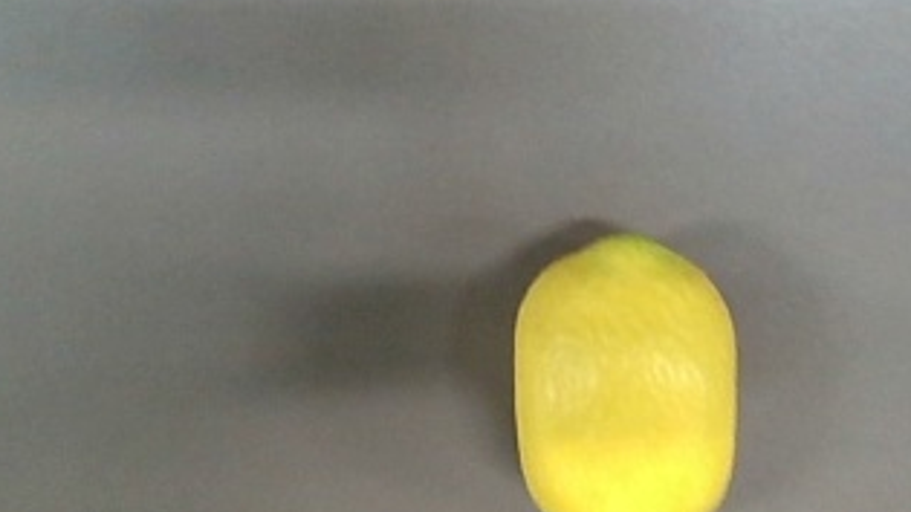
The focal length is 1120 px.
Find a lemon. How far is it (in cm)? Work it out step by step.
Position in the image: (626, 342)
Edges: (516, 394), (736, 394)
Apparent size = 736 − 516 = 220 px
Real size ≈ 5.5 cm
Depth = focal length × real size / apparent size = 1120 × 5.5 / 220 = 28.0 cm
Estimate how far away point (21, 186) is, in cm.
31.2
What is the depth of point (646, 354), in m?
0.270
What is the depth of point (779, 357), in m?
0.318
